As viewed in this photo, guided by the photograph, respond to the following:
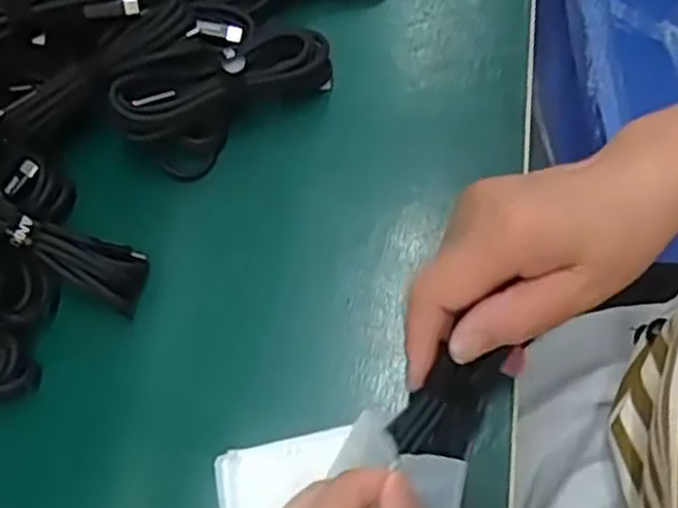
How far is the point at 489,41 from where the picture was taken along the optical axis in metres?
0.416

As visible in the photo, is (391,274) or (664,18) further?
(664,18)

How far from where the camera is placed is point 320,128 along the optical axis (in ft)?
1.335

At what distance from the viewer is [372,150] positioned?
1.311 ft

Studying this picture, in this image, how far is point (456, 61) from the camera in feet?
1.353

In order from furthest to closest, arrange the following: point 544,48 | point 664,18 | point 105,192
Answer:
point 664,18
point 544,48
point 105,192

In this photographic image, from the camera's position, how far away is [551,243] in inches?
11.65

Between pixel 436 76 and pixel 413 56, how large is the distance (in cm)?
1.7

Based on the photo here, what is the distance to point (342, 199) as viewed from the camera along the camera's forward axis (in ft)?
1.297

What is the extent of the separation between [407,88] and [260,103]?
0.255ft

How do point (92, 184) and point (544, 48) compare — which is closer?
point (92, 184)

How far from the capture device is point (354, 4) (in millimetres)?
427

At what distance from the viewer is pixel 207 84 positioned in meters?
0.382

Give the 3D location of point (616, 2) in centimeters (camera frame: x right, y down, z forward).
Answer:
(47.2, -42.7, 132.8)

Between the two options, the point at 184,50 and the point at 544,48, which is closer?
the point at 184,50

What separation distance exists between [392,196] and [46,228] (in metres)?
0.164

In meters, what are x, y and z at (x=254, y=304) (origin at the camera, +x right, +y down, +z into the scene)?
(-0.042, 0.025, 0.382)

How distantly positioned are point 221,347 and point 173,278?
0.042 metres

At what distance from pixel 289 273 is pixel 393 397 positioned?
0.269 feet

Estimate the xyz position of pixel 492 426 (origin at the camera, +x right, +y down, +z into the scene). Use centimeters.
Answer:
(6.9, 7.7, 34.2)

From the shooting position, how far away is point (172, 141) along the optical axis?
392 millimetres

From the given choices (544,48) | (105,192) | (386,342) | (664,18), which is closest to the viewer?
(386,342)

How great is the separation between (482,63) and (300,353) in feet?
0.591
